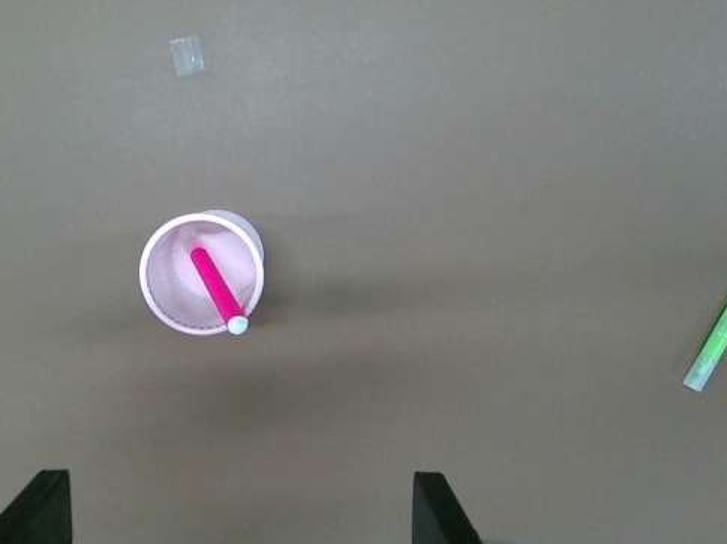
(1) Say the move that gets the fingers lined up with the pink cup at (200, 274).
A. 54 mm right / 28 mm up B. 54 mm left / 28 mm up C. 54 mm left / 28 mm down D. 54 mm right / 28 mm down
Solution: B
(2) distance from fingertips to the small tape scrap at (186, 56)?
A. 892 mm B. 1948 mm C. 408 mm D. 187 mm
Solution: C
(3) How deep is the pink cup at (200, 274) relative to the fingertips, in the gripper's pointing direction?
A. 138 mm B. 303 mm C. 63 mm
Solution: B
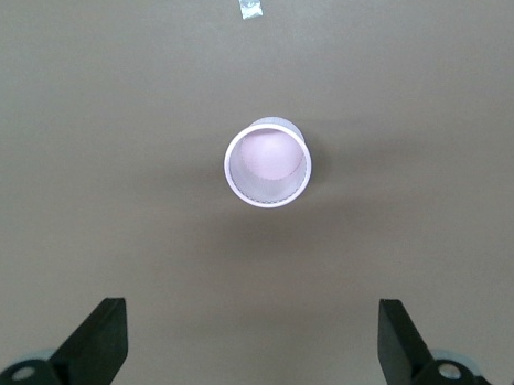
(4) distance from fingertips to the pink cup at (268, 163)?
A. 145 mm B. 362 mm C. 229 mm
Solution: B
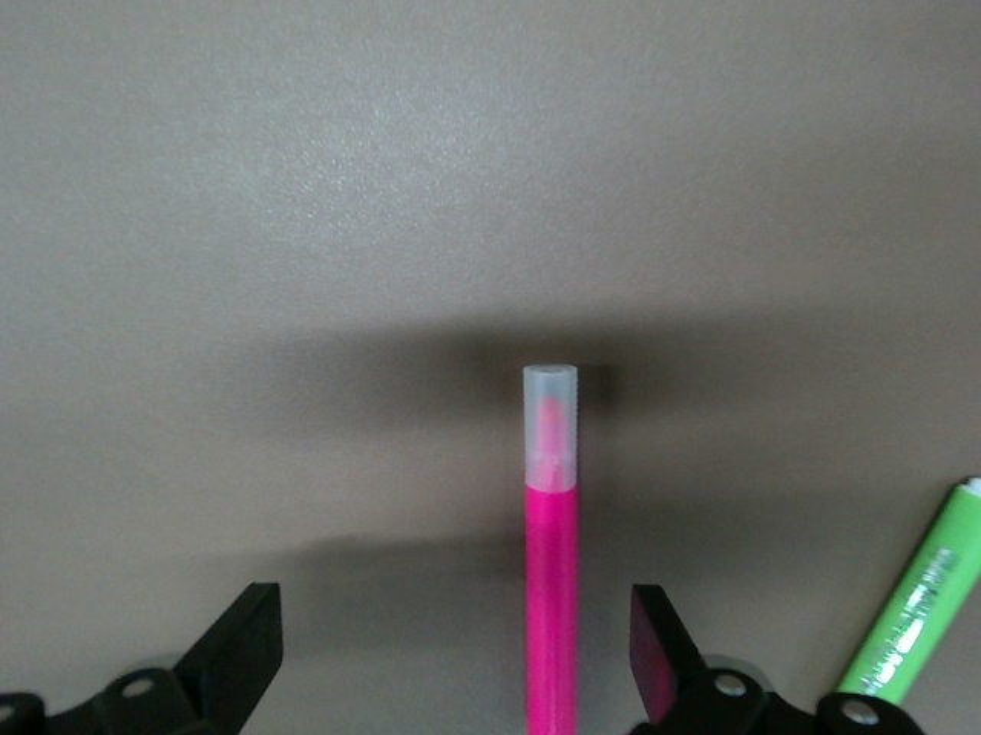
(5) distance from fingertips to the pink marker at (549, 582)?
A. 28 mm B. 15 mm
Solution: A
